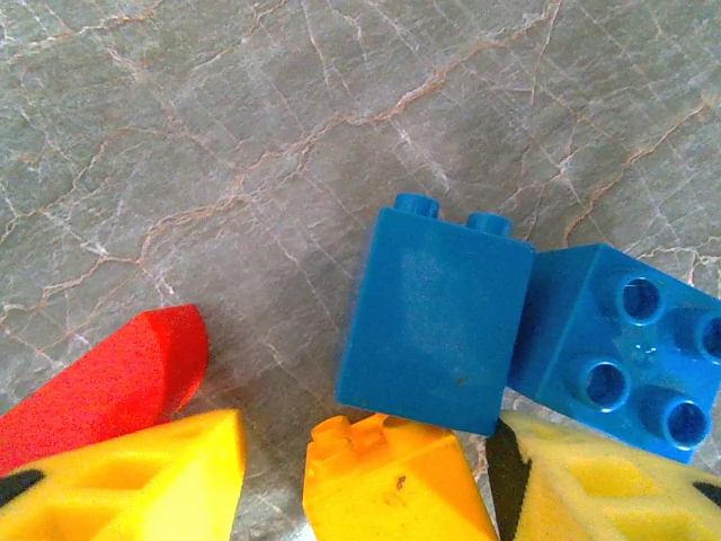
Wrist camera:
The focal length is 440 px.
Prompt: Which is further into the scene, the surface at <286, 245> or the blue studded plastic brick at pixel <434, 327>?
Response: I'd go with the surface at <286, 245>.

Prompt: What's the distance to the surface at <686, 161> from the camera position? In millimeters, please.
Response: The surface at <686, 161> sits about 123mm away.

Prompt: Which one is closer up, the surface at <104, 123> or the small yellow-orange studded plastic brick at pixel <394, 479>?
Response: Closer: the small yellow-orange studded plastic brick at pixel <394, 479>

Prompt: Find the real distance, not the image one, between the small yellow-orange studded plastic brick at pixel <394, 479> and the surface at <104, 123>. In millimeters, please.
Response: approx 108mm

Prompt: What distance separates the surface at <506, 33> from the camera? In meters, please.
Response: I'd estimate 0.121m.

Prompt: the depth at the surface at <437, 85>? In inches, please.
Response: I'd say 4.7in.

